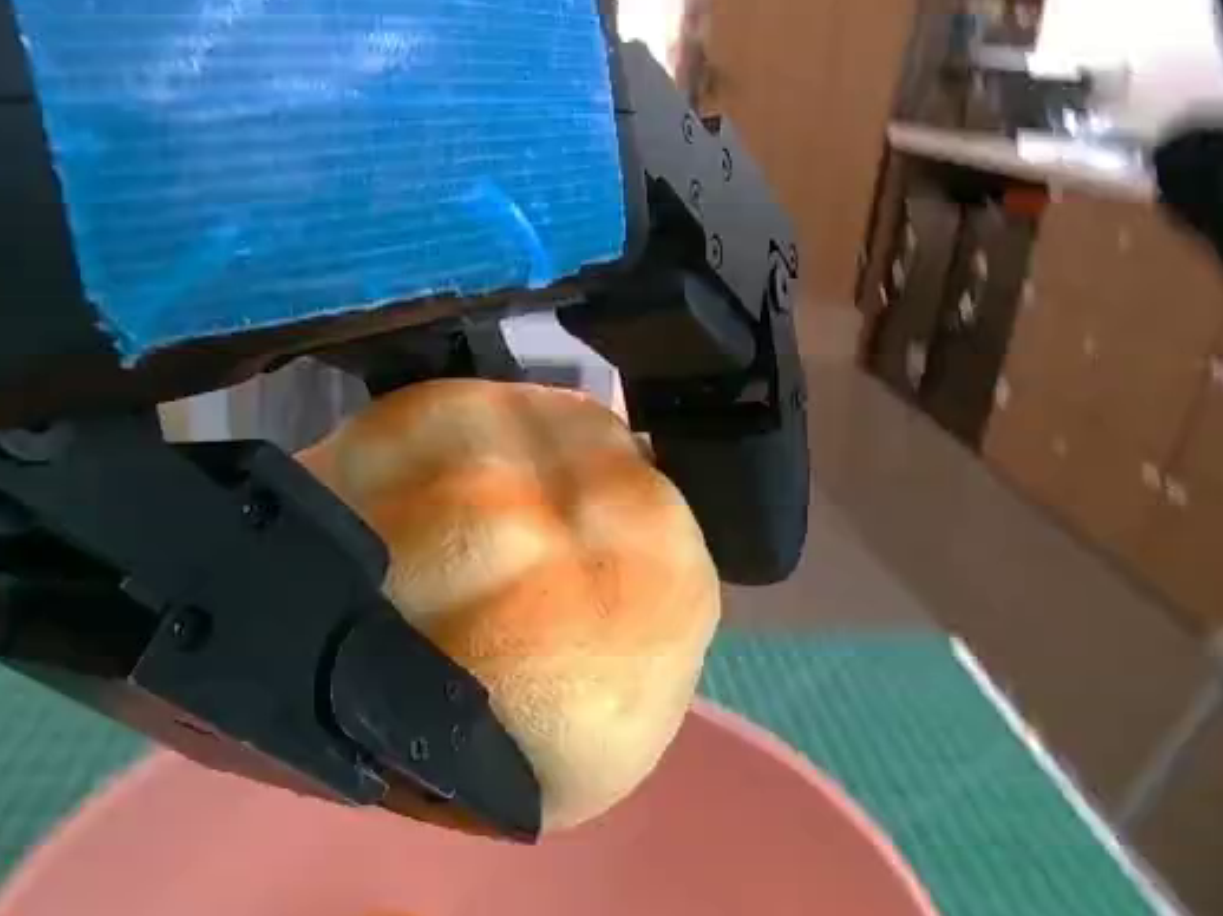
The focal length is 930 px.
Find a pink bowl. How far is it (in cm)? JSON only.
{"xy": [740, 879], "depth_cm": 25.0}
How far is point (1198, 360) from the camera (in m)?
1.957
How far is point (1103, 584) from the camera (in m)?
2.097
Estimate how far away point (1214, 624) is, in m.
1.884
